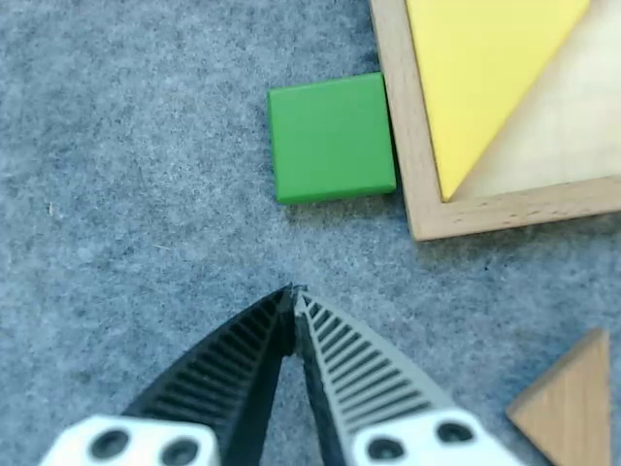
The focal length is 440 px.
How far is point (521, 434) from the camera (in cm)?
11.9
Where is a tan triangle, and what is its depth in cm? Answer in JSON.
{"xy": [561, 413], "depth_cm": 11.3}
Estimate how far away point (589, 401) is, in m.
0.113
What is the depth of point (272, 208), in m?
0.134
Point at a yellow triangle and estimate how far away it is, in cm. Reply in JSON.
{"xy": [483, 50], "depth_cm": 12.1}
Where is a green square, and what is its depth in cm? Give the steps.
Pixel: (331, 131)
Endpoints: (273, 145), (389, 131)
Apparent size = √((389 − 273)² + (145 − 131)²) = 117 px
True size ≈ 3.3 cm
Distance = focal length × true size / apparent size = 440 × 3.3 / 117 = 12.4 cm
